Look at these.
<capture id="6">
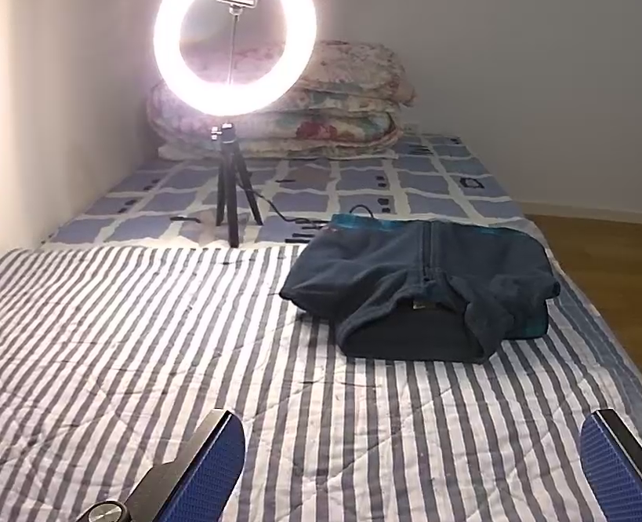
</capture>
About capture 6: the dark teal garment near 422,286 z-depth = 19.8 in
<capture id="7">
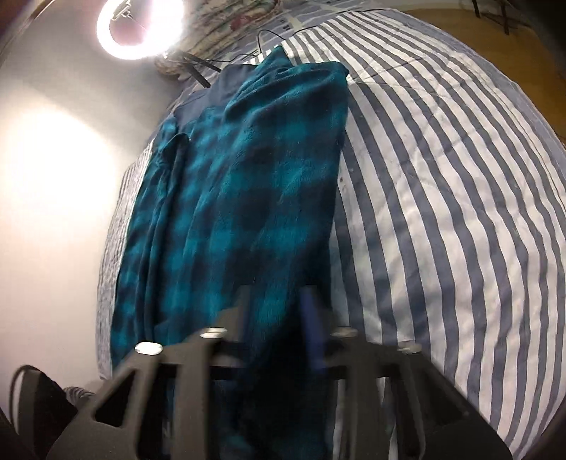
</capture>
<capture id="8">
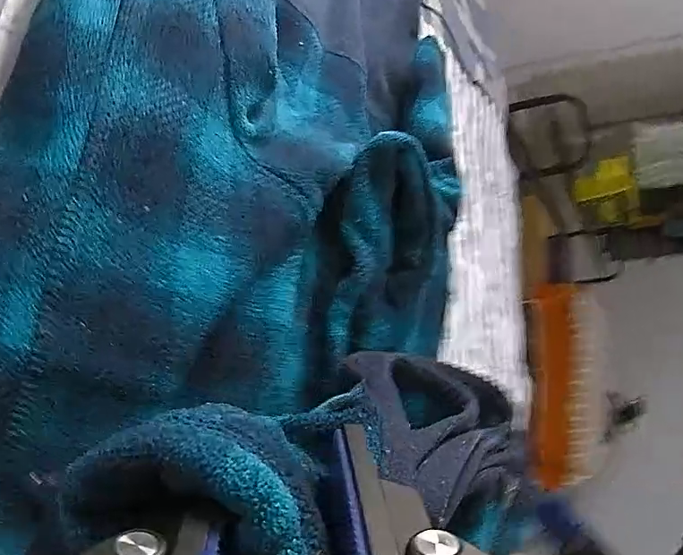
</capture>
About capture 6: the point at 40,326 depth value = 21.7 in
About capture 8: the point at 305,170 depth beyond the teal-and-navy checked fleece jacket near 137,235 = 2.8 in
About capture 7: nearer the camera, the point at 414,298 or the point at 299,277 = the point at 414,298
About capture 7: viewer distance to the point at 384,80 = 7.1 in
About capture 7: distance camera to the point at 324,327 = 3.4 in
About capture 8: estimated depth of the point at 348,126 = 10.9 in
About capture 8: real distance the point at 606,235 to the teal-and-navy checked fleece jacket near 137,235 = 127.1 in
